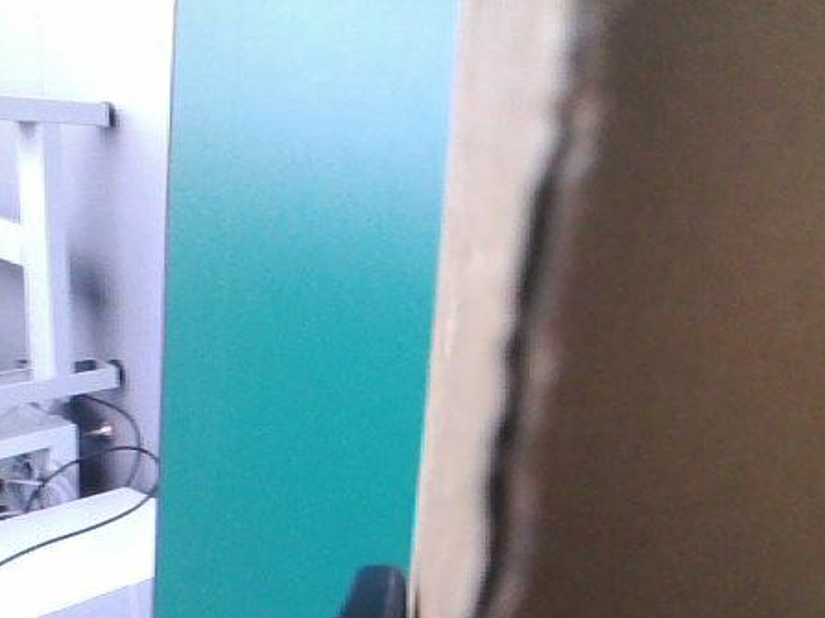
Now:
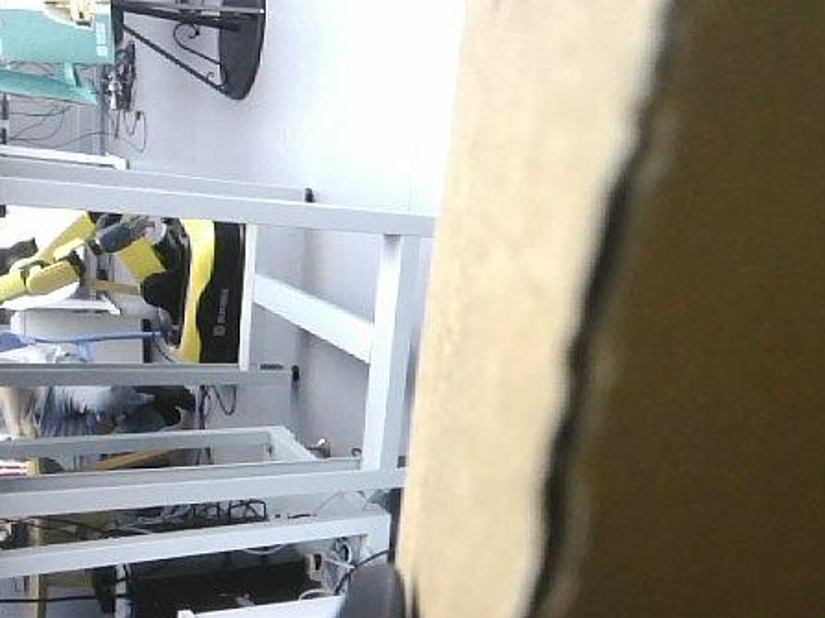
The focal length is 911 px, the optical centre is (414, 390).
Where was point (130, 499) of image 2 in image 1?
out of view
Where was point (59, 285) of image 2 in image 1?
out of view
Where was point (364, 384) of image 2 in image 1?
[19, 290]
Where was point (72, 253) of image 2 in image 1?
out of view
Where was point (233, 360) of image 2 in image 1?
out of view
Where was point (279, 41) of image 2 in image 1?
out of view
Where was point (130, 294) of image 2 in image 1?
out of view
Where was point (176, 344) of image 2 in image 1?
out of view
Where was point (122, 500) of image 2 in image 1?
out of view
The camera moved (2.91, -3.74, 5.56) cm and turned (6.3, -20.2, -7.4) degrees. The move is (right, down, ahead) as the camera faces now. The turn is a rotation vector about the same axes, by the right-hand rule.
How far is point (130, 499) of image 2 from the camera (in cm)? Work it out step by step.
In image 1: out of view, so can't triangulate
Depth by eye ~ 190.7 cm
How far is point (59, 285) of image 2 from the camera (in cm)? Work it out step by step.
In image 1: out of view, so can't triangulate
Depth by eye ~ 345.0 cm
